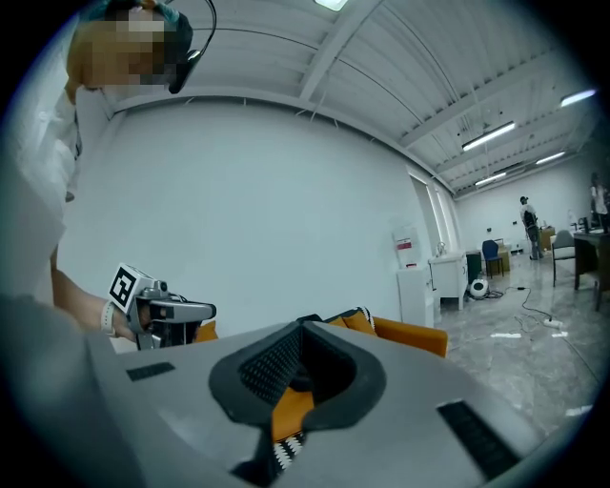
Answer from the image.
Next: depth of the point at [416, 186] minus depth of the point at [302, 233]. By about 136 centimetres.
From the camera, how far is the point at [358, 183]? Looks like 142 centimetres.
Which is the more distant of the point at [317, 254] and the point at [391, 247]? The point at [391, 247] is further.
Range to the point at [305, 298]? Estimated at 96 centimetres.
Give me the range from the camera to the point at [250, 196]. 94 centimetres.
